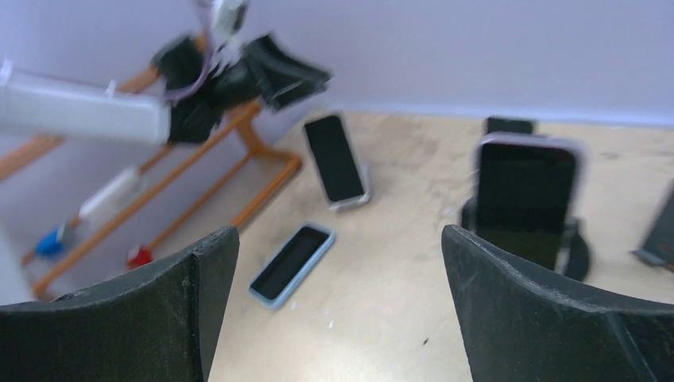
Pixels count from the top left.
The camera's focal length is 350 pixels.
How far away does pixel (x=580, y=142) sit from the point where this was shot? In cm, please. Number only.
52.3
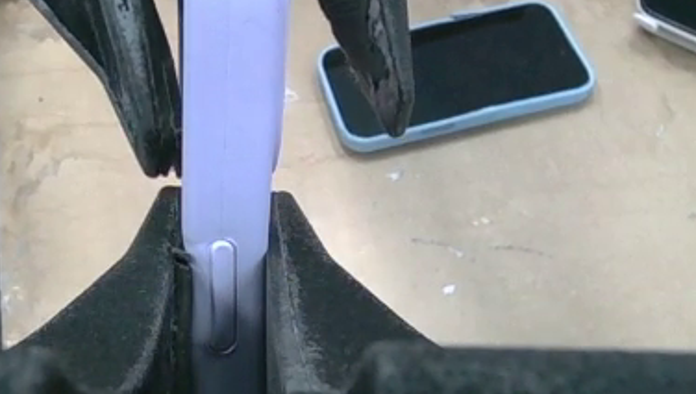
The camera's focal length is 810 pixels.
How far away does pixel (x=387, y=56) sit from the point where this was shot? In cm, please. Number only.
15.0
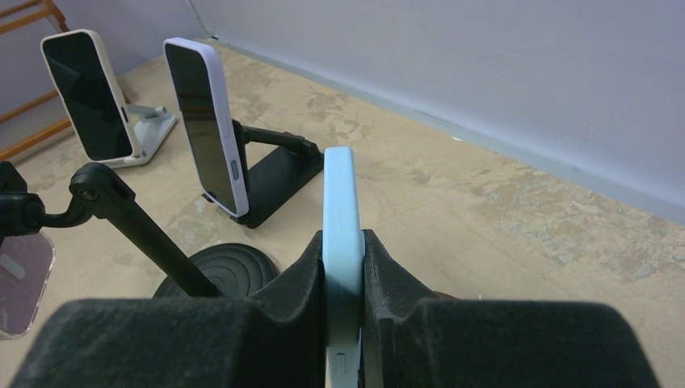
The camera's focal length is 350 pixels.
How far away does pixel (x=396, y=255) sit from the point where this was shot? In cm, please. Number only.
29.1
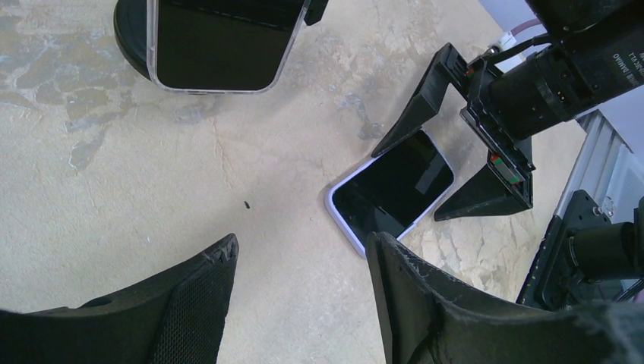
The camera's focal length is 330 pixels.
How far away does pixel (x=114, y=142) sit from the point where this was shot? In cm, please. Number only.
23.6
